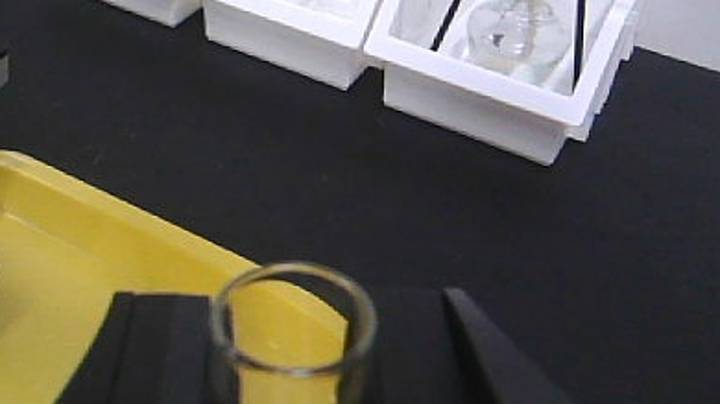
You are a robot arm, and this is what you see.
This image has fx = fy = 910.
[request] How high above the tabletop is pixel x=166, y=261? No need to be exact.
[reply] ~3 cm
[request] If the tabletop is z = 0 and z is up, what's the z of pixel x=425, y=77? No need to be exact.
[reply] ~4 cm
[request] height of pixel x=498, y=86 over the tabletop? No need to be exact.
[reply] ~6 cm
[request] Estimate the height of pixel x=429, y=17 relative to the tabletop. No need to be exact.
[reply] ~6 cm
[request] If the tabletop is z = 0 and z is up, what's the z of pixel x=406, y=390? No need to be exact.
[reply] ~30 cm
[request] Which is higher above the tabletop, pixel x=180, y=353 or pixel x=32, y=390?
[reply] Pixel x=180, y=353
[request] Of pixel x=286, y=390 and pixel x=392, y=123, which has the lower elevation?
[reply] Pixel x=392, y=123
